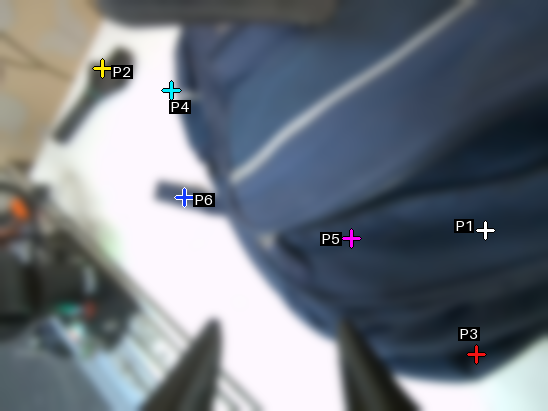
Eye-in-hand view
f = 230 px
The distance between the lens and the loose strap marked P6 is 30.6 centimetres.
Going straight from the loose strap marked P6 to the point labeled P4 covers 15.4 centimetres.
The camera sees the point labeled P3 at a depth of 15.1 centimetres.
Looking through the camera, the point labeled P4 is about 33.7 centimetres away.
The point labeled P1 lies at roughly 10.4 centimetres from the camera.
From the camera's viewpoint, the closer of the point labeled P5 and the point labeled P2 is the point labeled P5.
